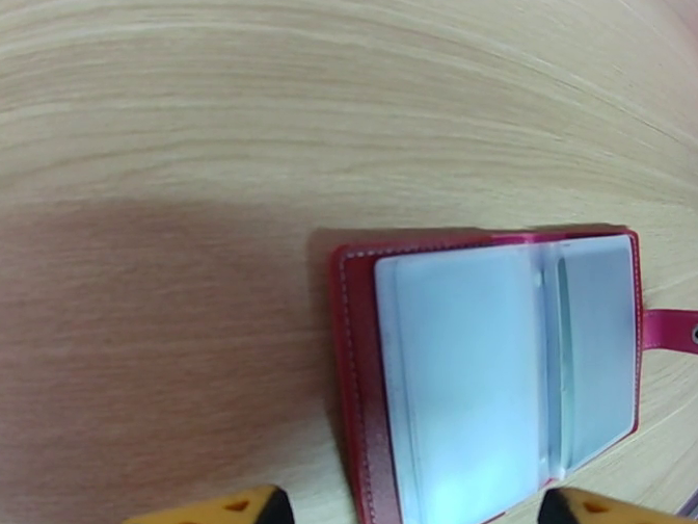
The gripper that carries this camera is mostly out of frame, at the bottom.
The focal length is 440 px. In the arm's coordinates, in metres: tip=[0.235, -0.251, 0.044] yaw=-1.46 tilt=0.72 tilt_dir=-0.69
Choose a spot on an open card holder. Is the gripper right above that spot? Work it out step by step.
Open card holder: at (476, 387)
Going straight down, the gripper lands at: (357, 466)
Error right in the picture ≈ 0.039 m
Error up in the picture ≈ 0.020 m
Picture right, in the arm's axes = (cos(yaw), sin(yaw)) = (cos(-1.46), sin(-1.46)) = (0.111, -0.994)
Picture up, in the arm's axes = (-sin(yaw), cos(yaw)) = (0.994, 0.111)
Move = error right × picture right + error up × picture up = 0.039 × (0.111, -0.994) + 0.020 × (0.994, 0.111) = (0.024, -0.037) m
Goal = tip + move = (0.235, -0.251) + (0.024, -0.037) = (0.259, -0.288) m
Distance to move = √(0.024² + (-0.037)²) = 0.044 m
Lined up (within 0.02 m)? 0.044 ≥ 0.02, so no
